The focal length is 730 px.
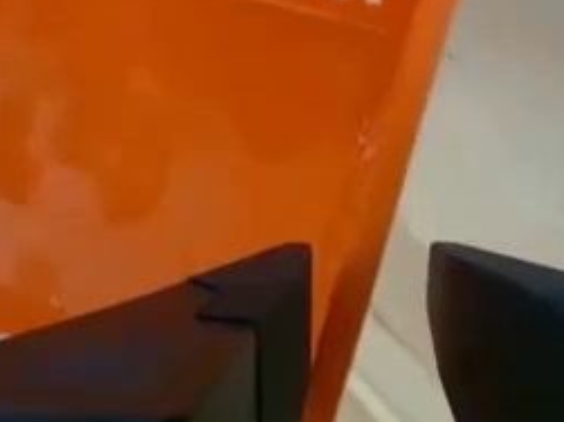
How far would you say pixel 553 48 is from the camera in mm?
328

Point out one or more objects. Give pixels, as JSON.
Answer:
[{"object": "basket", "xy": [10, 122]}]

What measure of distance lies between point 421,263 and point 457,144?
0.071m

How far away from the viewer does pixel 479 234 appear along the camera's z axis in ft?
1.229

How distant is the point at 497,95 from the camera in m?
0.347

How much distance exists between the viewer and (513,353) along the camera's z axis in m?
0.080

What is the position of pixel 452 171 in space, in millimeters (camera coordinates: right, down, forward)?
(88, -21, 371)

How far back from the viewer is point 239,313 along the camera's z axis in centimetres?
7.6

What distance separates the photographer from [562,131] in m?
0.338

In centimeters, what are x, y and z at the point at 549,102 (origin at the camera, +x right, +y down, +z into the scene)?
(12.7, -5.2, 33.7)

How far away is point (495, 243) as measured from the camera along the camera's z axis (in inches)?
14.65

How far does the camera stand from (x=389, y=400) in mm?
434
